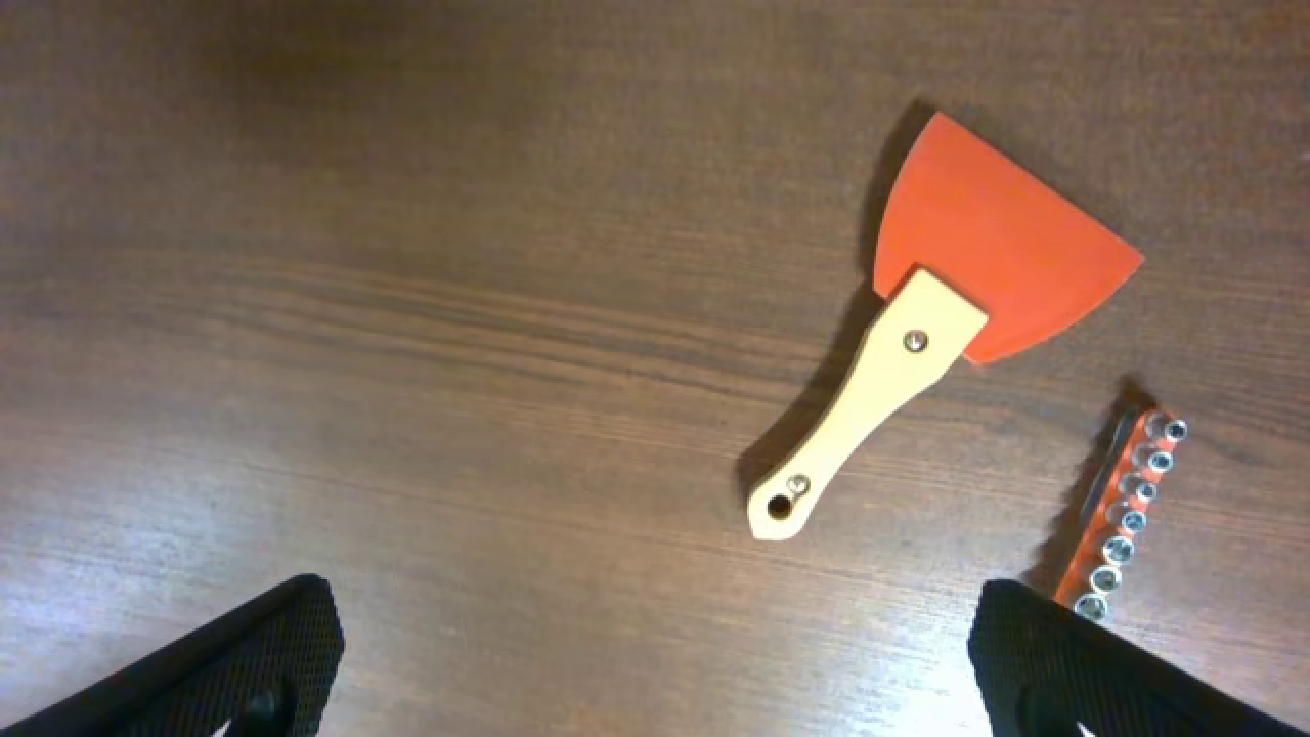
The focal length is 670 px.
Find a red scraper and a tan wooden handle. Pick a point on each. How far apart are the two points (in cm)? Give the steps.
Red scraper: at (997, 265), depth ≈ 26.4 cm
Tan wooden handle: at (922, 334), depth ≈ 27.0 cm
Offset in the image plane ≈ 3.9 cm
Depth offset = 27.0 - 26.4 = 0.6 cm
Straight-line distance = √(offset in the image plane² + depth offset²) = √(3.9² + 0.6²) = 3.9 cm
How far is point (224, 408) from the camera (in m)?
0.338
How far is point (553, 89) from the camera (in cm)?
30.1
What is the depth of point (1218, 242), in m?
0.264
